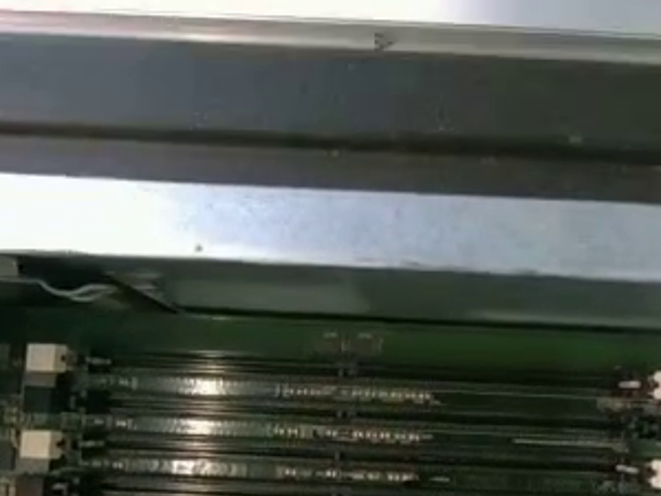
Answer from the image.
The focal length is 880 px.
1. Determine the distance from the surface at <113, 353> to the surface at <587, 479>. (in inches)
4.8
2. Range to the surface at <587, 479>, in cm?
20.6
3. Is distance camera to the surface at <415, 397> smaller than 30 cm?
Yes
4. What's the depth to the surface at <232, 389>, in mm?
221
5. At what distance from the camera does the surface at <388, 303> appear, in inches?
7.7
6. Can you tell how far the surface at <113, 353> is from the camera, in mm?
225
